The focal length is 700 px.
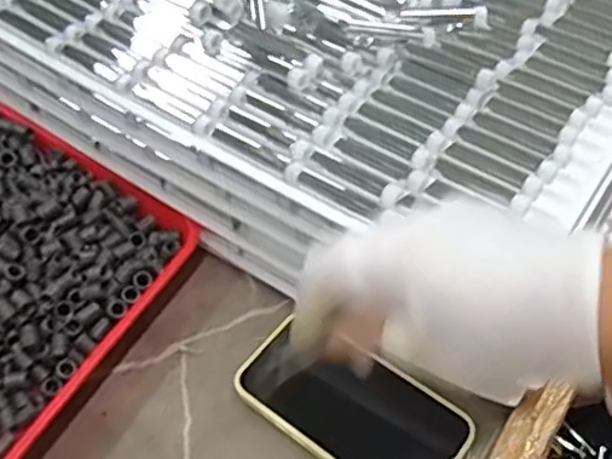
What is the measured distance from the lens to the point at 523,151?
421 mm

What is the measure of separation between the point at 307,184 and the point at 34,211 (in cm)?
21.0

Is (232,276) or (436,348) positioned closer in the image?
(436,348)

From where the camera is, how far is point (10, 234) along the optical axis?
49.9cm

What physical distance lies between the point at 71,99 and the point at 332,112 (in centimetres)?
19.0

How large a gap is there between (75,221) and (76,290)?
54mm

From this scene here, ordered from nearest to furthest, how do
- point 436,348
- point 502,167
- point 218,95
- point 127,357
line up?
point 436,348 < point 502,167 < point 218,95 < point 127,357

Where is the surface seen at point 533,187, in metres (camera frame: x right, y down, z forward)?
(0.133, -0.025, 0.399)

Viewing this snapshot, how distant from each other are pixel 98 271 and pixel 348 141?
0.652ft

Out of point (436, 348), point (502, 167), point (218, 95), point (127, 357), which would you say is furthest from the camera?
point (127, 357)

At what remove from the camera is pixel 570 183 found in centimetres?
41.0

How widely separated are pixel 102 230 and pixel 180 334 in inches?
3.61

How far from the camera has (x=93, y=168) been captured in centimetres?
54.5

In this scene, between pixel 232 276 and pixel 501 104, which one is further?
pixel 232 276

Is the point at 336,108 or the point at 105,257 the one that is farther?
the point at 105,257

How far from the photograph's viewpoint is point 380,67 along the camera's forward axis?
46.9 cm

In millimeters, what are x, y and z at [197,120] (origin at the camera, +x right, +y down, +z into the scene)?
(-66, -68, 445)

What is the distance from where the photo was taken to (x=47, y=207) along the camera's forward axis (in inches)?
20.05

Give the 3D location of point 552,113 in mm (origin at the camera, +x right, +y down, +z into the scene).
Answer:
(159, -75, 440)

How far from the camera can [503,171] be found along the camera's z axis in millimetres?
411

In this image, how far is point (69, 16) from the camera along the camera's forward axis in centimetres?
51.5

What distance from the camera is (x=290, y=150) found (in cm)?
42.6

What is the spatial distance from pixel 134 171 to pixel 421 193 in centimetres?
22.2
